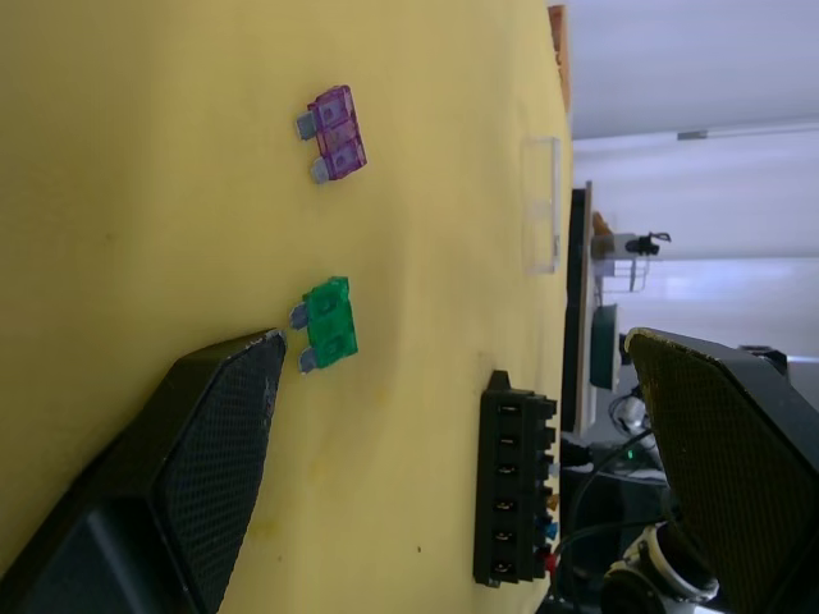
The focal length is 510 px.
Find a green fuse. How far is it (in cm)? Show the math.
Pixel: (329, 322)
Endpoints: (316, 287), (332, 363)
Span in the image = sqrt((332 - 316)^2 + (363 - 287)^2) = 78 px
Actual span ≈ 1.8 cm
Distance = focal length * actual span / span in the image = 510 * 1.8 / 78 = 11.8 cm
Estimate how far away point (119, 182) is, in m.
0.069
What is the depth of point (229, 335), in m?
0.088
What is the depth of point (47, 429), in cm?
6.1
